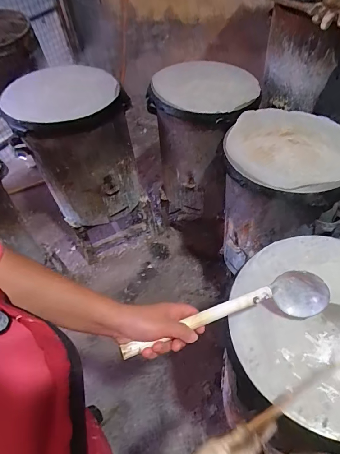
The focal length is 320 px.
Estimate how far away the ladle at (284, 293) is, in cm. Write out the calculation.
Edges: (120, 344), (330, 295)
True size ≈ 34.3 cm
Size in pixels = √((330 − 120)² + (344 − 295)²) = 216 px
Distance = focal length × true size ÷ size in pixels = 320 × 34.3 ÷ 216 = 50.8 cm
